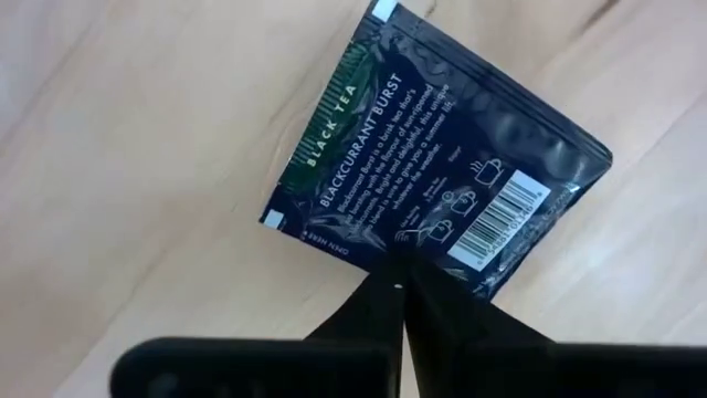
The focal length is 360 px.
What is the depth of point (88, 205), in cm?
8.7
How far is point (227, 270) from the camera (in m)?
0.092
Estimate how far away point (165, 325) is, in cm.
9.5
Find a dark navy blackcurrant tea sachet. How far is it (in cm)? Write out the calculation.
Pixel: (430, 166)
Opposite edges: (317, 105), (548, 228)
Apparent span = √((548 − 317)² + (228 − 105)²) = 262 px
Actual span ≈ 6.6 cm
Depth = focal length × actual span / apparent span = 360 × 6.6 / 262 = 9.1 cm
